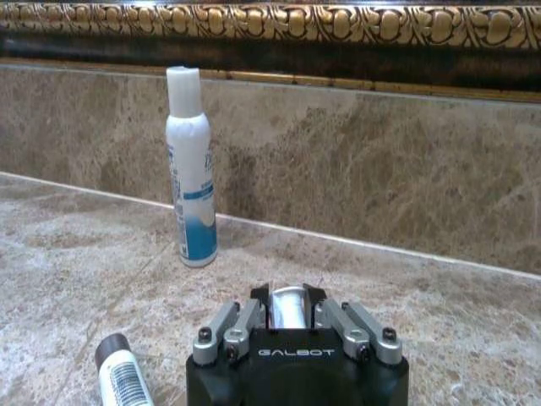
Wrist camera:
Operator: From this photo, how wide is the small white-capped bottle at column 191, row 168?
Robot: Roughly 1.4 inches.
